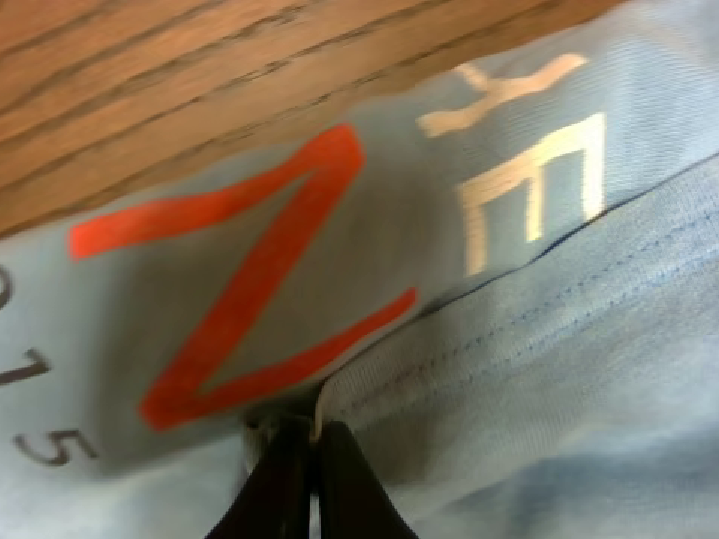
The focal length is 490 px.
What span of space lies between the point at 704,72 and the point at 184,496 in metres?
0.130

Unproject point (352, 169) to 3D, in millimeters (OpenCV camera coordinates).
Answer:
(-1, -17, 86)

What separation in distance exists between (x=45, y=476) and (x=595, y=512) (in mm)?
121

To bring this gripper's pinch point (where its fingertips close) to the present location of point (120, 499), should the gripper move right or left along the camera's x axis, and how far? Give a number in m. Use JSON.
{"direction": "left", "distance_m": 0.040}

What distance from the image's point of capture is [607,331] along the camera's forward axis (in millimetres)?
106

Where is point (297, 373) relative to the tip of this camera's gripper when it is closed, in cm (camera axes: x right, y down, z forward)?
(-0.2, -1.6, -0.7)

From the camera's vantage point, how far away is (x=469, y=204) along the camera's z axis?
8.9cm

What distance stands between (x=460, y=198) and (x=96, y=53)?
0.087 metres

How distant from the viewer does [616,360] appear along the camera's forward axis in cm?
10.6

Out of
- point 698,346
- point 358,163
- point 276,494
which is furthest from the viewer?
point 698,346

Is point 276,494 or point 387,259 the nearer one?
point 276,494

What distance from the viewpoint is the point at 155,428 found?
3.34 inches

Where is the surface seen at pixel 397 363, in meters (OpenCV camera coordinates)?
(0.007, 0.019, 0.099)

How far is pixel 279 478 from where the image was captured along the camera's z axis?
0.067 meters

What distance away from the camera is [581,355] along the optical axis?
0.105 m

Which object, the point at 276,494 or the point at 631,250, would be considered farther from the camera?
the point at 631,250

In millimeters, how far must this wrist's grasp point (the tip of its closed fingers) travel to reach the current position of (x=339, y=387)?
13

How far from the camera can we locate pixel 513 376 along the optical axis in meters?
0.104

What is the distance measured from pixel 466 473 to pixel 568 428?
0.077ft

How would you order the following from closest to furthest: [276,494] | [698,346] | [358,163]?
1. [276,494]
2. [358,163]
3. [698,346]

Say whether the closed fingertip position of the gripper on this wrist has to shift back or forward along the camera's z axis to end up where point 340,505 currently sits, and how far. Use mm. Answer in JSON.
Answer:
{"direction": "back", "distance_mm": 34}

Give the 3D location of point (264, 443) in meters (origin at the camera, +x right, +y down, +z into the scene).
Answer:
(-0.018, 0.033, 0.092)

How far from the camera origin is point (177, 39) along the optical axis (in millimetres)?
106

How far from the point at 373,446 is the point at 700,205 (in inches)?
3.23

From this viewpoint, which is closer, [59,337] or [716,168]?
[59,337]

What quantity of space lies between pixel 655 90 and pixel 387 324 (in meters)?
0.065

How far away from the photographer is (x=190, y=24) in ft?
0.348
